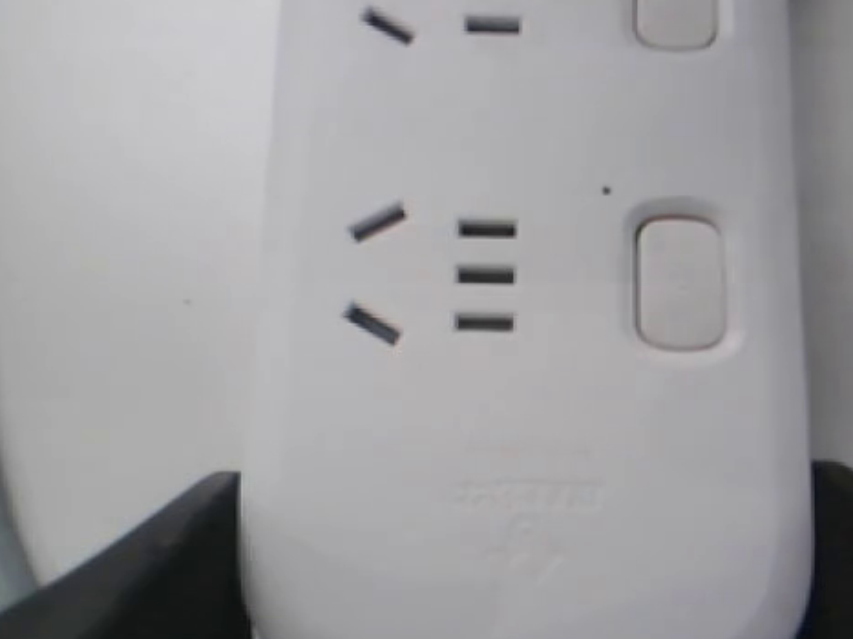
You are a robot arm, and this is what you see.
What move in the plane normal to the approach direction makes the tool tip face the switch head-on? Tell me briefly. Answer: Shift it 0.7 inches right and 1.5 inches up.
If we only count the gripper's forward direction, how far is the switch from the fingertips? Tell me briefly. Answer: Looks like 0.2 inches.
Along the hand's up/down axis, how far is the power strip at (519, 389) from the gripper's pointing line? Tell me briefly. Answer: Just 1.1 inches up.
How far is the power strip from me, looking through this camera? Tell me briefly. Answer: About 4.2 inches.
